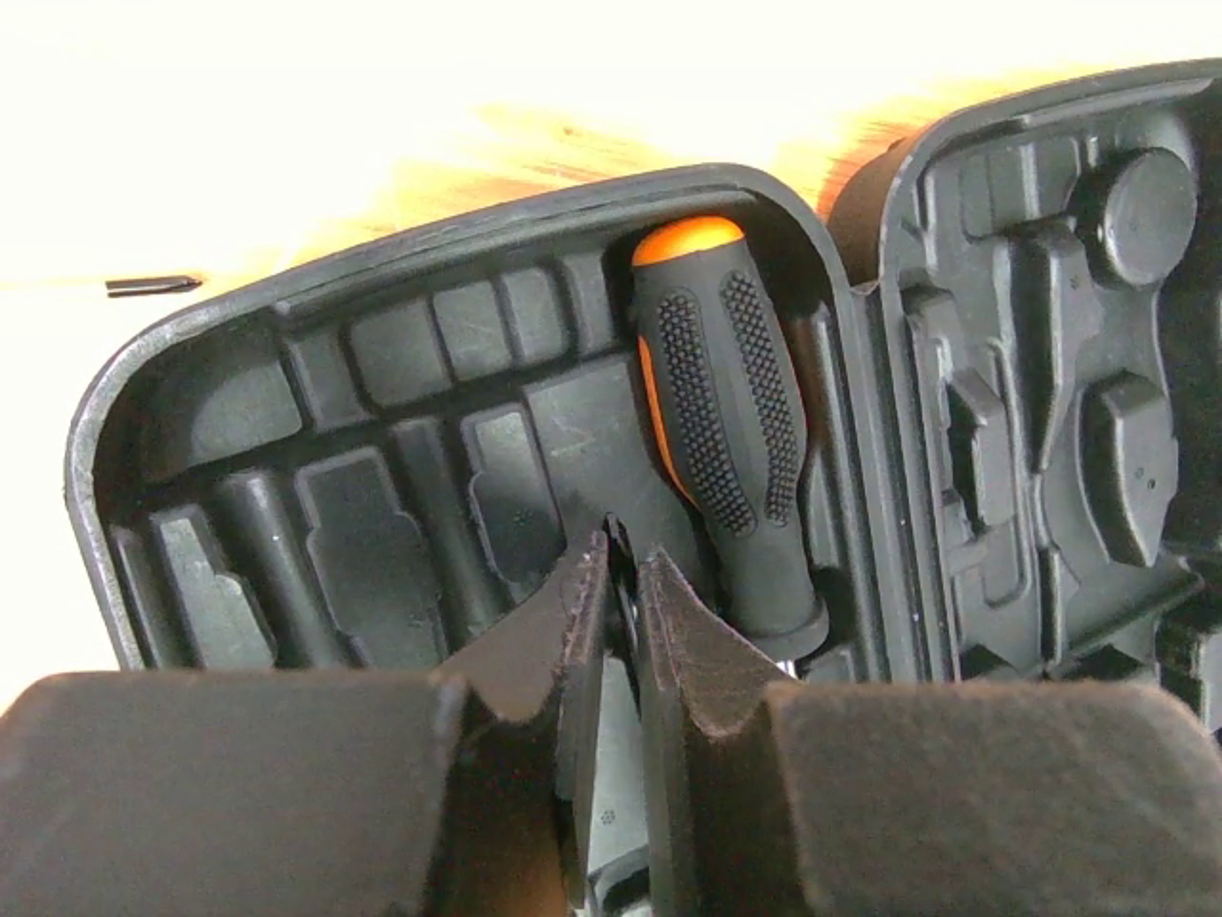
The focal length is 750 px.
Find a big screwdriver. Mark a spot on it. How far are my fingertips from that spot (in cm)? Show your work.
Where the fingertips would meet: pixel (619, 558), depth: about 14.9 cm
Big screwdriver: pixel (722, 392), depth: about 14.1 cm
Forward = object depth - fingertip depth = 14.1 - 14.9 = -0.8 cm
Right of the fingertips: about 2.0 cm
Down from the fingertips: about -3.2 cm
Distance = sqrt(forward^2 + right^2 + down^2) = sqrt((-0.8)^2 + 2.0^2 + (-3.2)^2) = 3.9 cm
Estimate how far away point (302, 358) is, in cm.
12.9
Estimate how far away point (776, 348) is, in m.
0.144
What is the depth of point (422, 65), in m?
0.143
